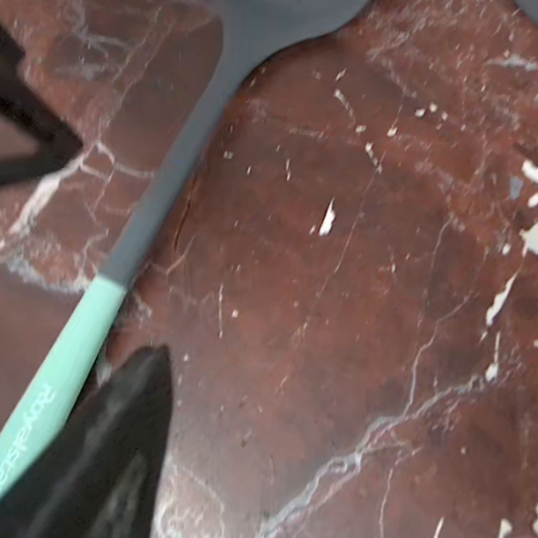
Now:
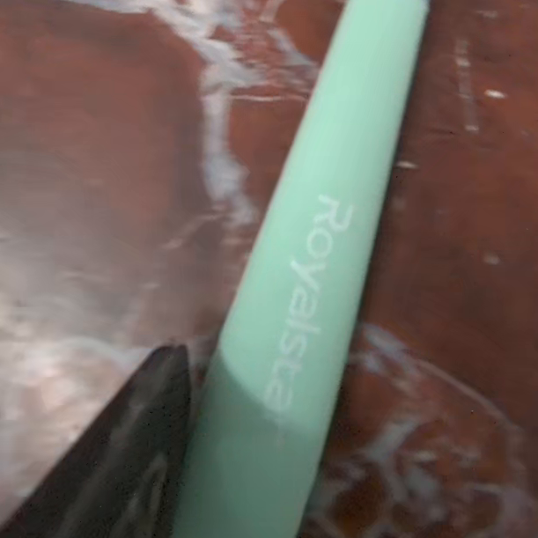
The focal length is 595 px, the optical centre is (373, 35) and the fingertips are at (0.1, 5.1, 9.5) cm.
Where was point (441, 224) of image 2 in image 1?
[200, 389]
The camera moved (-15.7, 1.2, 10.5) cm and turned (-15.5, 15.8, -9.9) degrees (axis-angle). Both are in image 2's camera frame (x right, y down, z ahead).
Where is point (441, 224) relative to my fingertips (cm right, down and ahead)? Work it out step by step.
In image 1: (200, 389)
Lens distortion: small
Corrected for the turn = (200, 389) rotated by (15.5, -15.8, 9.9) degrees = (-15, 181)
Shift in x = -15 − 441 = -456 px
Pixels from centre = -15 − 373 = -388 px
Depth = (focal length × move right − pixels from centre × move ahead) ÷ shift = (595 × (-15.7) − (-388) × 10.5) ÷ (-456) = (-9341.5 − (-4074)) ÷ (-456) = -5267.5 ÷ (-456) = 11.6 cm
Right of the camera ≈ 1.3 cm
Down from the camera ≈ 3.4 cm
From the fingertips = (right, down, depth) − fingertips = (1.3, 3.4, 11.6) − (0.1, 5.1, 9.5) = (1.2, -1.7, 2.1) cm
Between the fingers? no
